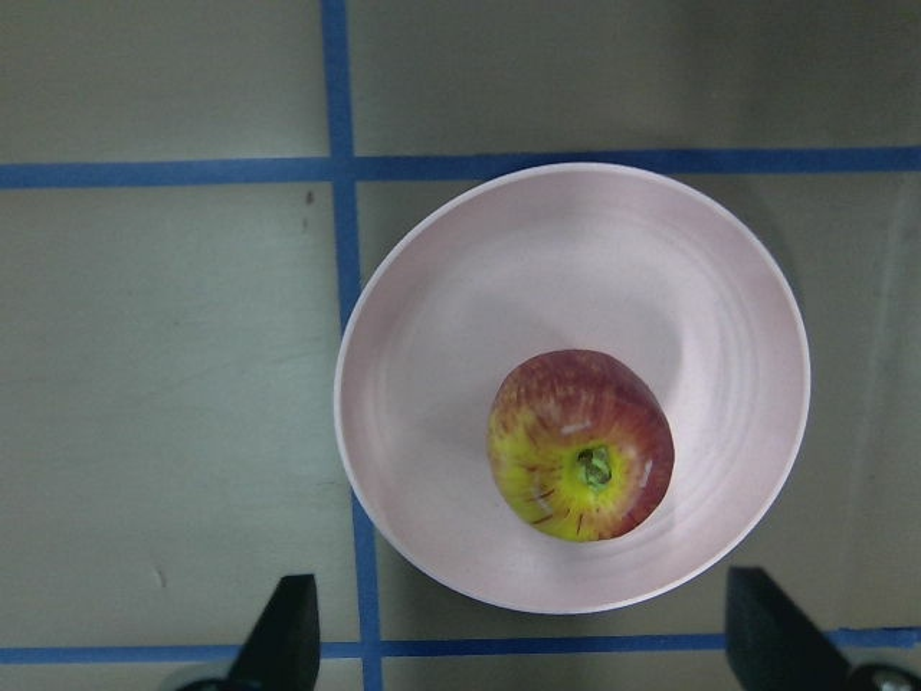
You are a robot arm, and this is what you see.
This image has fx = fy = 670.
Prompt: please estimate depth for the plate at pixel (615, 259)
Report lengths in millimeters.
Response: 284 millimeters

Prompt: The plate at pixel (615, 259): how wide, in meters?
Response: 0.197 meters

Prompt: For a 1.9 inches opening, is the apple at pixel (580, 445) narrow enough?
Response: no

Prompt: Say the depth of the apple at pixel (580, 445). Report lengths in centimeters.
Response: 23.3 centimeters

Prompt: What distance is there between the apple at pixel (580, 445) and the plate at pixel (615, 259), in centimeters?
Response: 9.1 centimeters

